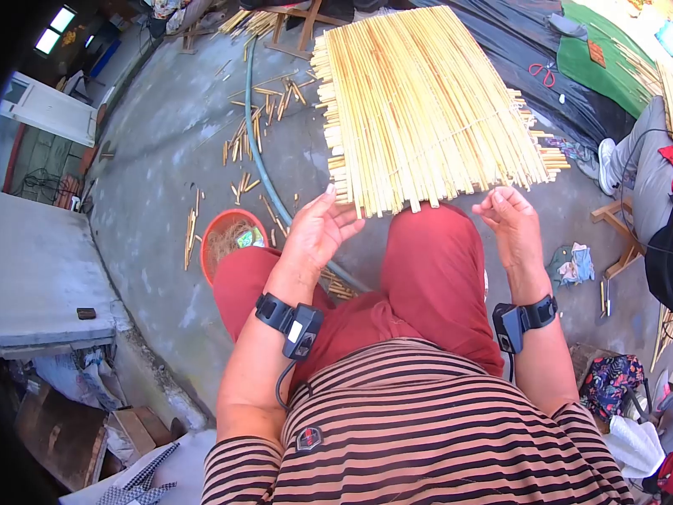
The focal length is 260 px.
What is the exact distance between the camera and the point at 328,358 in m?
0.386

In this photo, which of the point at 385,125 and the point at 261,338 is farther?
the point at 385,125

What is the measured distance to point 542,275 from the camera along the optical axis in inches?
9.77

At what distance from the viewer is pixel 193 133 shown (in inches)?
38.67

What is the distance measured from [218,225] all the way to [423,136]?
2.190 ft

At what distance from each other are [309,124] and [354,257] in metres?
0.490

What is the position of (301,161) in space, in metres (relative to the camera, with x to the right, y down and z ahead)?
(-0.121, -0.299, 0.813)

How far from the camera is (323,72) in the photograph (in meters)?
0.501

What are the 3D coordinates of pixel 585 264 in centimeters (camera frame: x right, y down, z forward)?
(75.8, 4.0, 51.5)

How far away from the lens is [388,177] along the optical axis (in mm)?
374

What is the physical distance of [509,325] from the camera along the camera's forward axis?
0.252m

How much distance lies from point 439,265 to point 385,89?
0.358 metres

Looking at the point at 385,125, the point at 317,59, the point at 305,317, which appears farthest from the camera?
the point at 317,59

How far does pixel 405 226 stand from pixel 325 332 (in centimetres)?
22.1

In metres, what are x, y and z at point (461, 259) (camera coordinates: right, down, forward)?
(0.178, 0.011, 0.340)

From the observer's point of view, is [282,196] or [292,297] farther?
[282,196]

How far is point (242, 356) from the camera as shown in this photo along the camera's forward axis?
0.295 metres

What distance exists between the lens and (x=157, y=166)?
41.14 inches

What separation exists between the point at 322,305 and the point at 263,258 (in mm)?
148

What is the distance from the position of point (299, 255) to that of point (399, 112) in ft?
1.023

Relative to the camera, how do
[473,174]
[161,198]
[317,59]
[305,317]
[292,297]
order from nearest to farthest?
1. [305,317]
2. [292,297]
3. [473,174]
4. [317,59]
5. [161,198]

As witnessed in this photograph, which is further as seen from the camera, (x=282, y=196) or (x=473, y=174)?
(x=282, y=196)

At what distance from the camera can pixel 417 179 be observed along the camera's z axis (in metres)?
0.366
